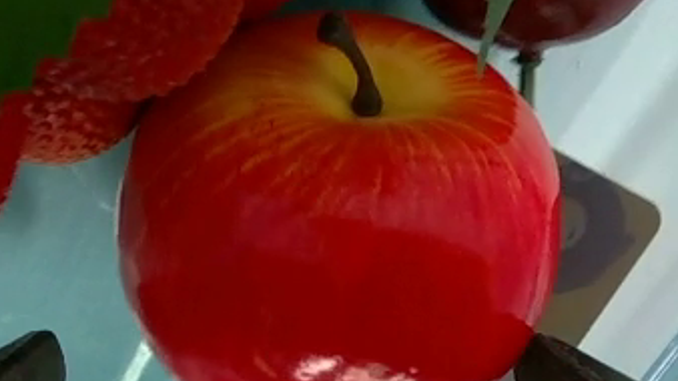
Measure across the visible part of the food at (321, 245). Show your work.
Actual span ≈ 7.7 cm
Edges: (170, 370), (511, 90)
Span in the image = √((511 − 170)² + (370 − 90)²) = 441 px
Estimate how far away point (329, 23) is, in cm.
13.7
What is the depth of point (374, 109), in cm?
13.0
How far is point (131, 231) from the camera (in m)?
0.14
